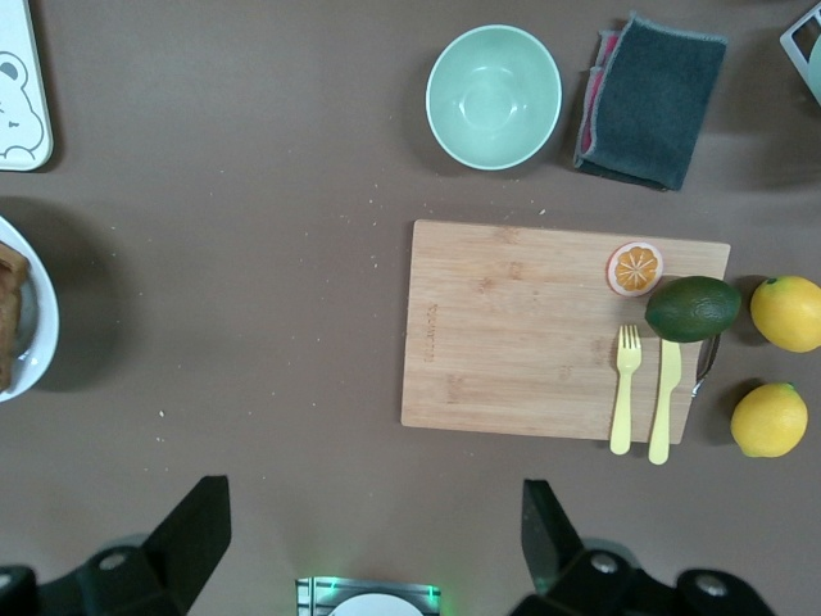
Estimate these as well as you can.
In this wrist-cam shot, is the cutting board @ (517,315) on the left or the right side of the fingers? right
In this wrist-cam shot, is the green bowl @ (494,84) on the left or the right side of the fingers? right
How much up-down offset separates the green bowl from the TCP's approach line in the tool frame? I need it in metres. up by 0.237
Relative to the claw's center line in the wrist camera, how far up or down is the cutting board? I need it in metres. up by 0.011
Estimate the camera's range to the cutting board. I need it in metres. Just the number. 0.534
